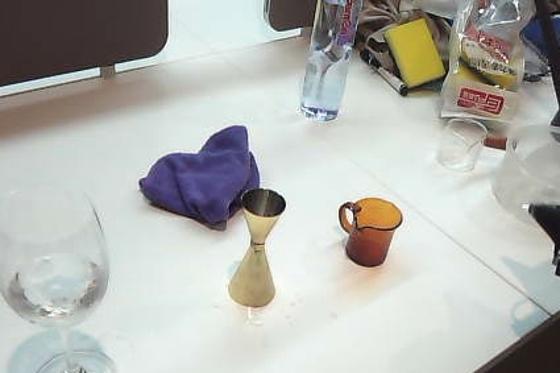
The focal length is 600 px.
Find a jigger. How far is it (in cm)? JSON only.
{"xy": [251, 286], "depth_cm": 62.5}
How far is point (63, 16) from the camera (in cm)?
82.7
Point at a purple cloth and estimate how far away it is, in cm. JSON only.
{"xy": [200, 185], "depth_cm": 72.6}
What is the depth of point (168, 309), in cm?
62.6
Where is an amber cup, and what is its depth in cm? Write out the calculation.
Location: (373, 223)
Edge pixels: (370, 198), (370, 265)
Apparent span = 265 − 198 = 67 px
Physical span ≈ 7.9 cm
Depth = focal length × physical span / apparent span = 600 × 7.9 / 67 = 70.7 cm
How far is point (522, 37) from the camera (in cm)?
111.0
